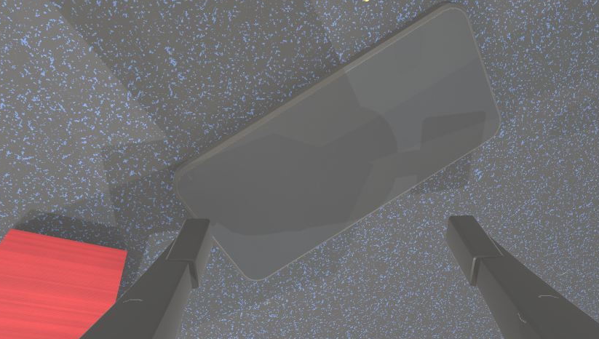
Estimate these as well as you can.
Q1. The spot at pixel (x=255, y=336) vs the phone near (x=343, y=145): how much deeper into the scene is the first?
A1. roughly 1.6 inches

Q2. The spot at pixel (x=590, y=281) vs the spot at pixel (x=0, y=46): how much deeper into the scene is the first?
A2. roughly 5.0 inches

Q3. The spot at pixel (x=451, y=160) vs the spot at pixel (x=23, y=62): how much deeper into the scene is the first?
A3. roughly 2.0 inches

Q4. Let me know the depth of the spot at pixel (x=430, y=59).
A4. roughly 7.3 inches

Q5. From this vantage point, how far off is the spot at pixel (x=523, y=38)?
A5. roughly 7.9 inches

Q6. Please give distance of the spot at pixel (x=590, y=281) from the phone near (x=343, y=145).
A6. roughly 8.3 inches

